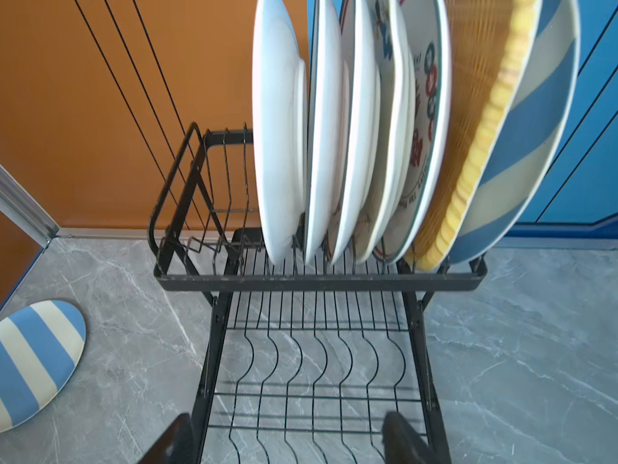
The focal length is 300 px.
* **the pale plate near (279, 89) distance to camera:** 17.4 cm
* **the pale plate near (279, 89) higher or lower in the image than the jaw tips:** higher
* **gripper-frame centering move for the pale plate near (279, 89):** left: 0.8 cm, up: 9.3 cm
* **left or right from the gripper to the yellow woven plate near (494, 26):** right
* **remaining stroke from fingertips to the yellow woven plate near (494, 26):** 12.5 cm
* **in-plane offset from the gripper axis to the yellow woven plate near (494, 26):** right: 10.4 cm, up: 11.9 cm
